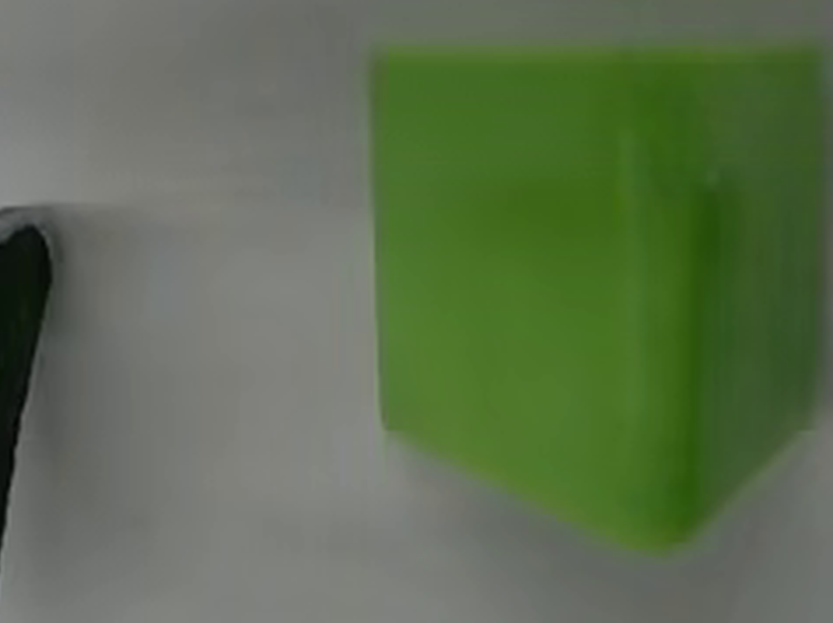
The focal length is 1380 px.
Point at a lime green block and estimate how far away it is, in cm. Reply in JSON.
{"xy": [593, 218], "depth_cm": 8.4}
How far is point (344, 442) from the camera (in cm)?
10.0
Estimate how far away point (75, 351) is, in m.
0.10
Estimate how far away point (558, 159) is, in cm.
8.7
